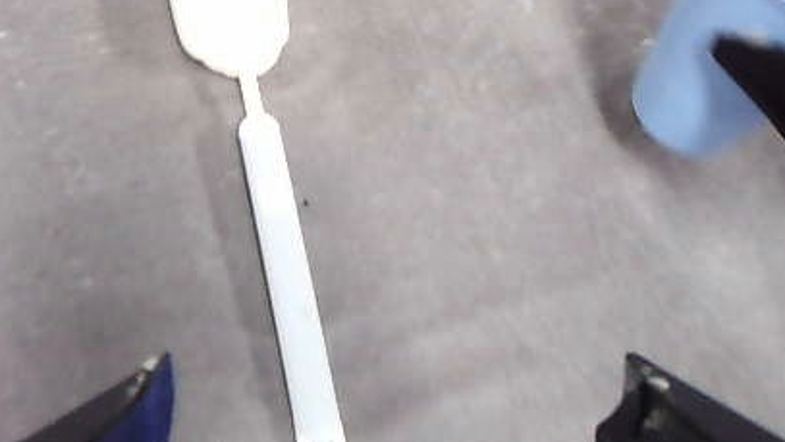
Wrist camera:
### Which sideways direction, left or right, would bring the gripper nearer to the cup as the camera sees it?
right

### Which direction of camera yaw, left or right, would take the cup farther from the middle of the image?
left

